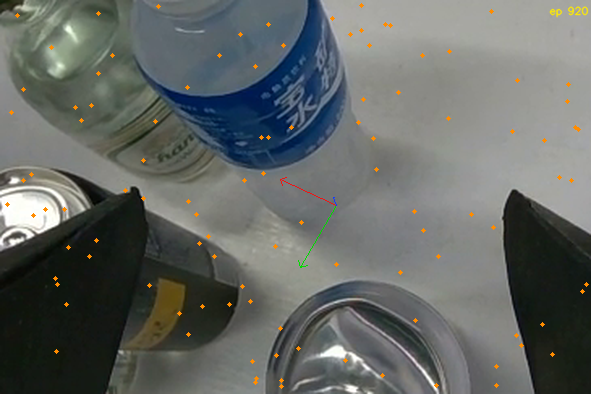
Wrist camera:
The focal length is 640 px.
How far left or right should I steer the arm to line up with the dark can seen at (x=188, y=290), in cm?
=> 5.8 cm to the left
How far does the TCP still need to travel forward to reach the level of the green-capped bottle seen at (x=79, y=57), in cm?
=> 9.2 cm
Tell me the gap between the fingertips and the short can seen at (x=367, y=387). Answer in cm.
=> 5.4 cm
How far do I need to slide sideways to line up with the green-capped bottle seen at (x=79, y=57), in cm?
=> 9.4 cm to the left
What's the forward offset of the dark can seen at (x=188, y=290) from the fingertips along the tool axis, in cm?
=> 3.4 cm
